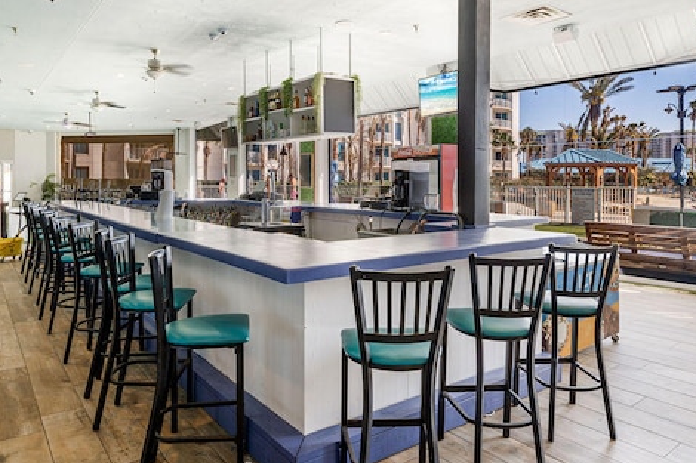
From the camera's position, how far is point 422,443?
242cm

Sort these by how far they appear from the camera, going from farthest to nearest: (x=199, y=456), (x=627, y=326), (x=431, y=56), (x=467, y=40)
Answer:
(x=431, y=56) → (x=627, y=326) → (x=467, y=40) → (x=199, y=456)

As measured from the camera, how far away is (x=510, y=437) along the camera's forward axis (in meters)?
2.85

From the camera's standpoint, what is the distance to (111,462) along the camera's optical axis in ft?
8.06

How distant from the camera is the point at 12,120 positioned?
1397 centimetres

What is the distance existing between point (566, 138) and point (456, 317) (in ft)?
30.7

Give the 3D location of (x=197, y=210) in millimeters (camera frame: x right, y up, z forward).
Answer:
(-2654, 368, 9185)

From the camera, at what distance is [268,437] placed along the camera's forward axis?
2405 millimetres

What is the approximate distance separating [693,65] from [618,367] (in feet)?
15.7

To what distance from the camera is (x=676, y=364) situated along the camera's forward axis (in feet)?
13.0

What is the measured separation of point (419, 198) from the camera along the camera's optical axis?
520 centimetres

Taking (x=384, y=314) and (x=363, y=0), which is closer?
(x=384, y=314)

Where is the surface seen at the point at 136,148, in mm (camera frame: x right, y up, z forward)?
(-7824, 3074, 19162)

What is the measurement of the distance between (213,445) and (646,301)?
5.31 m

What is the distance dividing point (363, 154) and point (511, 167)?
579 cm

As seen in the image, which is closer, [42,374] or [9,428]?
[9,428]

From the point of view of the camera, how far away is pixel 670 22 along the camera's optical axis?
630cm

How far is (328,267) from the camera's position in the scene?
7.20ft

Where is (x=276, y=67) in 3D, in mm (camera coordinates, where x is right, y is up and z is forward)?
(-1147, 2612, 8284)

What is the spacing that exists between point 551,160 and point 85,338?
31.5ft

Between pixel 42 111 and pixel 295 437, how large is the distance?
42.4 ft

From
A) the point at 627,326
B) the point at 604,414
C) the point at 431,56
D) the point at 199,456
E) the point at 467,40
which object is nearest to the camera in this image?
the point at 199,456

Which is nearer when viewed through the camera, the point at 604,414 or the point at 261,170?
the point at 604,414
